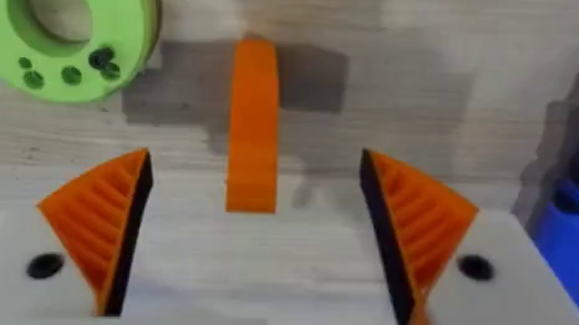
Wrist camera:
Prompt: Point to any wedge, then give the depth in centimeters.
Response: (252, 121), 18 cm

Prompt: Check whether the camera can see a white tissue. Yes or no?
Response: no

Prompt: Give the pixel coordinates of the green disc.
Response: (54, 9)

